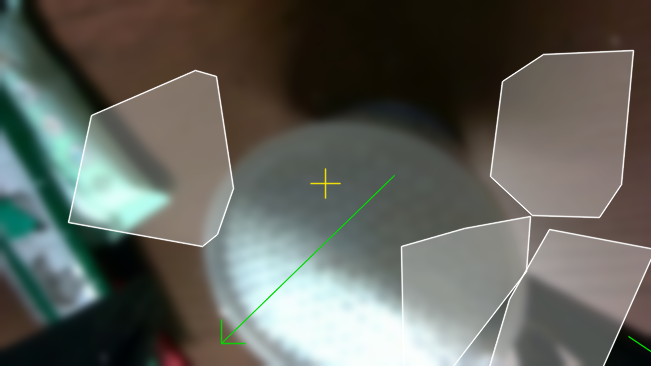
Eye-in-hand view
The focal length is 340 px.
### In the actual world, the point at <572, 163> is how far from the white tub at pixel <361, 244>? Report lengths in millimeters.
About 110 mm

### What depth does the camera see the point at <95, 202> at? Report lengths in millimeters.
About 184 mm

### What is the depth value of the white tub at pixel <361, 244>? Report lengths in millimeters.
About 77 mm

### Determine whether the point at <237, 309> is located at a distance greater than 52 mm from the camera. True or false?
True

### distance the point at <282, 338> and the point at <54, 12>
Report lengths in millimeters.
About 208 mm

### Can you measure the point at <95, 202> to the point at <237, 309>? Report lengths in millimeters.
About 140 mm

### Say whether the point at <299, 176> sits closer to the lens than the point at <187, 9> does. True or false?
True

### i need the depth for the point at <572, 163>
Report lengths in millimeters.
About 134 mm

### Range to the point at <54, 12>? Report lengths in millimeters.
About 179 mm

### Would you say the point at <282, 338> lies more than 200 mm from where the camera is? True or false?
False

